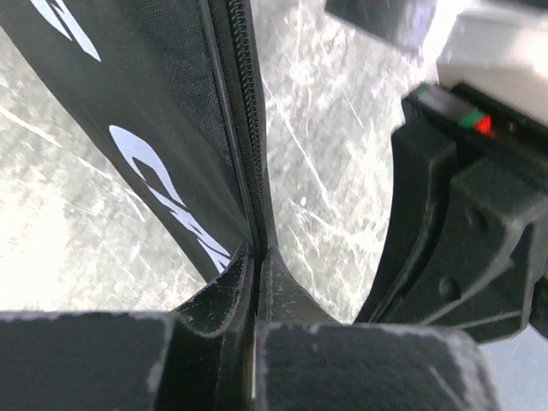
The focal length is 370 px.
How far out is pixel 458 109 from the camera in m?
0.115

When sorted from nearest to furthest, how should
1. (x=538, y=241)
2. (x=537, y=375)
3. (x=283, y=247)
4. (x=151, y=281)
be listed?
(x=538, y=241) < (x=151, y=281) < (x=283, y=247) < (x=537, y=375)

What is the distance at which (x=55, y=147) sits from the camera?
0.273m

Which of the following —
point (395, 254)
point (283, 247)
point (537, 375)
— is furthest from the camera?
point (537, 375)

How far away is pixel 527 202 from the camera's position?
0.298 feet

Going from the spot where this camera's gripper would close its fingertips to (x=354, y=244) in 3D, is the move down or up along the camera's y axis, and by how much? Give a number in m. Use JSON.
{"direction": "down", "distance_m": 0.024}

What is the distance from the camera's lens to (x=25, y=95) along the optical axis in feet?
0.863

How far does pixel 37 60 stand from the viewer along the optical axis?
0.803 ft

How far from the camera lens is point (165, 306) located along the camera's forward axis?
318 millimetres

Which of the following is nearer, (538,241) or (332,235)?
(538,241)

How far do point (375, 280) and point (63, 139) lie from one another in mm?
246

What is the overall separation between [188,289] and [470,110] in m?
0.273

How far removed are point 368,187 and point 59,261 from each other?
11.82 inches

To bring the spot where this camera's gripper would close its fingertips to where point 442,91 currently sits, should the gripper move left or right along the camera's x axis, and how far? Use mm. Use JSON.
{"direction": "right", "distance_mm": 60}

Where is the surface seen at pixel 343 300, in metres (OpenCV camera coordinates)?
(0.076, 0.104, 0.401)

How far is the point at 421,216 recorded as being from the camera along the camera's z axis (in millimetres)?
124

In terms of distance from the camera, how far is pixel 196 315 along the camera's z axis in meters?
0.077

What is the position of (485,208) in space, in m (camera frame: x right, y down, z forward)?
(0.056, 0.001, 0.095)

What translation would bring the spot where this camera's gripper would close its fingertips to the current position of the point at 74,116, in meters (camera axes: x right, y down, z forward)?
(-0.142, -0.084, 0.122)

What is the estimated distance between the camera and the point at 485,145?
10.6 centimetres

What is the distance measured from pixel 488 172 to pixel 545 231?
2.2 cm

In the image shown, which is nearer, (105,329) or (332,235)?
(105,329)

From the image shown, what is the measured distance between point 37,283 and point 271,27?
11.43 inches

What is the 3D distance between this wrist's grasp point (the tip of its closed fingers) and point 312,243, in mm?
233

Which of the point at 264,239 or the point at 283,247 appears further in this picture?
the point at 283,247

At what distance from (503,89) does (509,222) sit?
1.53 inches

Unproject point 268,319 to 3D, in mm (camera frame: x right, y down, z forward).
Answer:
(-1, 23, 76)
